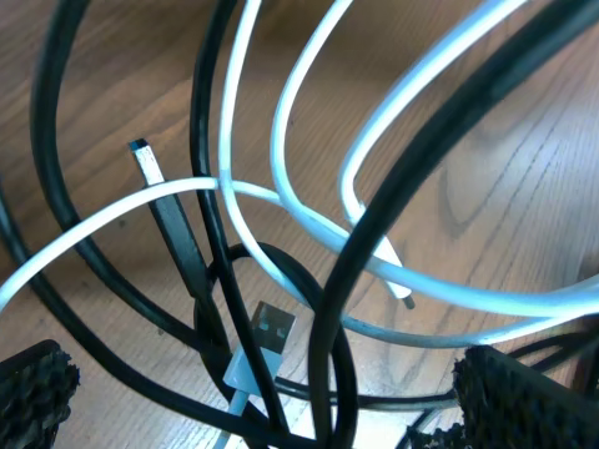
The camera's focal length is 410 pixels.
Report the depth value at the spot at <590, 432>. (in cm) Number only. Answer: 6.4
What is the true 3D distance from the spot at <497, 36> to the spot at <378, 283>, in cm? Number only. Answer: 30.4
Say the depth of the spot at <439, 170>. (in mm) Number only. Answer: 354
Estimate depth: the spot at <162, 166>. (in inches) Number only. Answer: 10.2
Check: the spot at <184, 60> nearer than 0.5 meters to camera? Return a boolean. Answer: True
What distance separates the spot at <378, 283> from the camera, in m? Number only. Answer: 0.303
